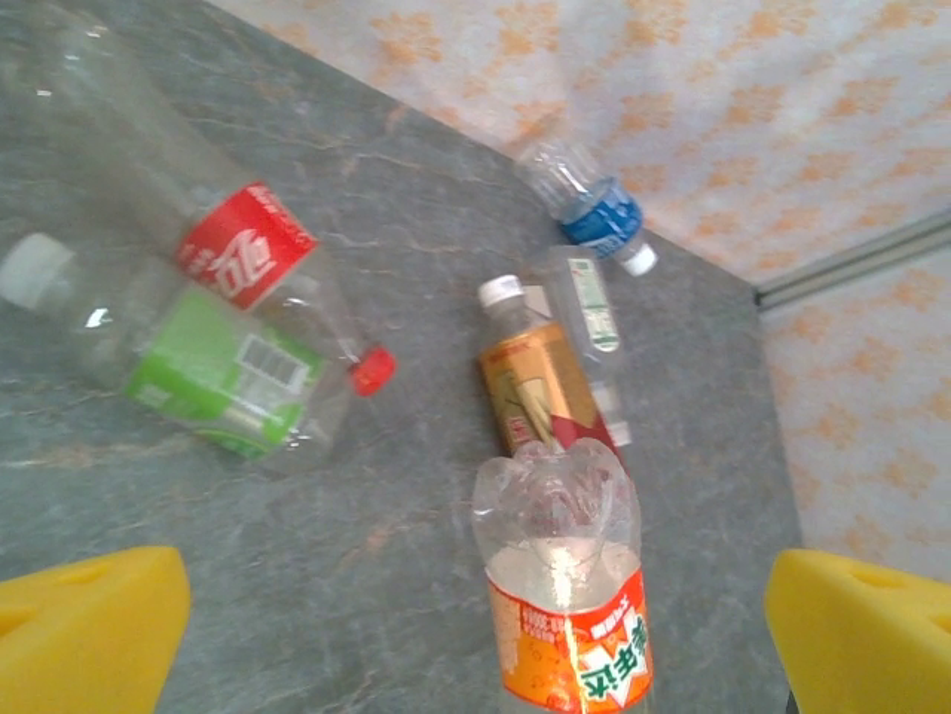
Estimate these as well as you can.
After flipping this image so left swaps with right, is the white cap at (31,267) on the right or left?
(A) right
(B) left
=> (A) right
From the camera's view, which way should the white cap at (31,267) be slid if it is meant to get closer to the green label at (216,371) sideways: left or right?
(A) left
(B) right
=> (B) right
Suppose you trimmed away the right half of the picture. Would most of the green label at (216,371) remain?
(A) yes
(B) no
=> (A) yes
